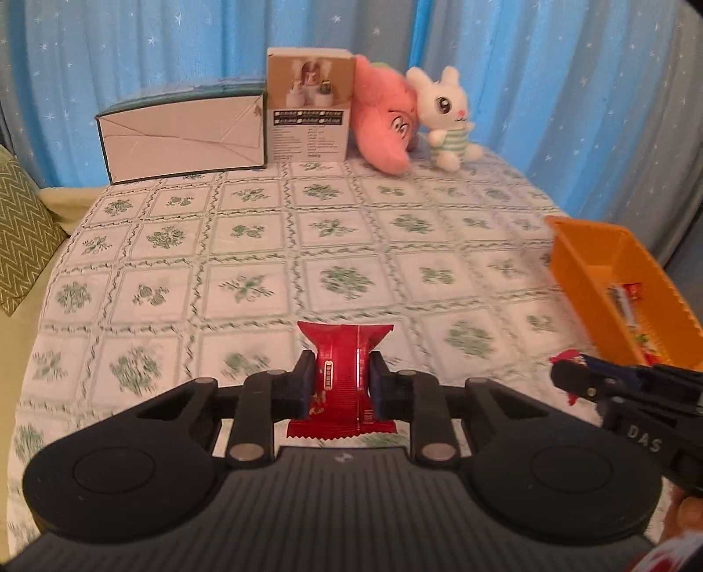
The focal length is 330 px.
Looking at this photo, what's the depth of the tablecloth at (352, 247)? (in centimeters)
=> It's about 37.2 centimeters away.
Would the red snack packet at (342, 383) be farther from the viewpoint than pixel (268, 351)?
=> No
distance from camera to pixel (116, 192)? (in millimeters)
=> I'd say 423 millimeters.
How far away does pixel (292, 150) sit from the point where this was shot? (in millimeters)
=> Estimated at 508 millimeters.
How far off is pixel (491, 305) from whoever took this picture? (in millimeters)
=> 329 millimeters from the camera.
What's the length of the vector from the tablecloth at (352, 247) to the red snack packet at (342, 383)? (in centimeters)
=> roughly 25.4 centimeters
